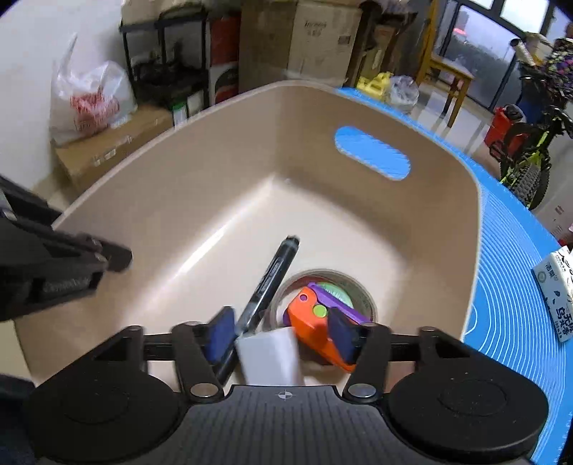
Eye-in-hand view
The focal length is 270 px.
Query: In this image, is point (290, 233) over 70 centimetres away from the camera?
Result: No
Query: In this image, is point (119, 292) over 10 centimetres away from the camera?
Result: Yes
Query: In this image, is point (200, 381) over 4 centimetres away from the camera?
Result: Yes
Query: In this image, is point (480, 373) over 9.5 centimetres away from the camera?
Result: No
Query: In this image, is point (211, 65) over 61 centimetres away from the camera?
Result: Yes
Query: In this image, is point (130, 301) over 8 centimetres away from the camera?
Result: Yes
